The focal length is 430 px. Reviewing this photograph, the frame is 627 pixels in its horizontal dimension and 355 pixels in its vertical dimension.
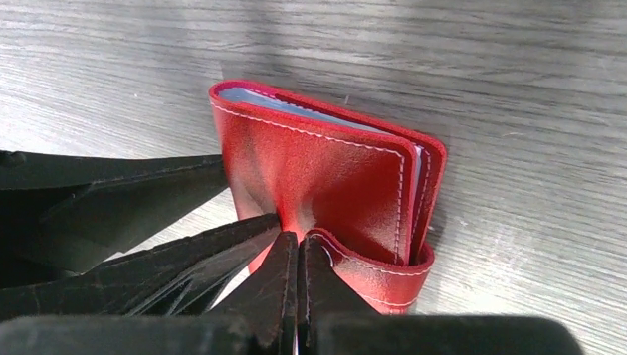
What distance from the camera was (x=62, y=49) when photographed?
201mm

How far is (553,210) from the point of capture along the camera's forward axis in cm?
11.8

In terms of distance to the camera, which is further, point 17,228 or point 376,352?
point 17,228

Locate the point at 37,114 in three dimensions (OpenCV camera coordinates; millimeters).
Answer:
(-168, -38, 259)

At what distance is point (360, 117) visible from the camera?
0.13 meters

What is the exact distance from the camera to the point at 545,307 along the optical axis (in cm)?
13.9

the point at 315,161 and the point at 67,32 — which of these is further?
the point at 67,32

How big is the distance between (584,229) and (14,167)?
6.29 inches

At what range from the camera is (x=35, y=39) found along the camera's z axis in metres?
0.21

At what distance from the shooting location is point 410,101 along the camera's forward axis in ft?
0.40

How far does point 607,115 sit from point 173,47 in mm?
138

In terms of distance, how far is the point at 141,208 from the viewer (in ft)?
0.50

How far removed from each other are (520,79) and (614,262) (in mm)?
59

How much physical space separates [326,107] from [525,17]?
0.194 feet

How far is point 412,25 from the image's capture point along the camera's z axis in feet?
0.36

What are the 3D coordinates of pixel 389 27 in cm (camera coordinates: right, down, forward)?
(2.0, -3.9, 11.2)

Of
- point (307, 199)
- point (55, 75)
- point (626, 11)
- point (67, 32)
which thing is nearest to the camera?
point (626, 11)

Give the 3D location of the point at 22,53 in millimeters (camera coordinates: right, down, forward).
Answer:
(-152, -65, 223)

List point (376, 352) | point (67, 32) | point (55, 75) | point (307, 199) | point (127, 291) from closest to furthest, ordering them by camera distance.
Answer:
point (376, 352), point (127, 291), point (307, 199), point (67, 32), point (55, 75)

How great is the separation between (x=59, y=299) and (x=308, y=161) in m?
0.08

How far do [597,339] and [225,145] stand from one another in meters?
0.14

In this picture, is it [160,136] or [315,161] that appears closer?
[315,161]

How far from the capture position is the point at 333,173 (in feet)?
0.43
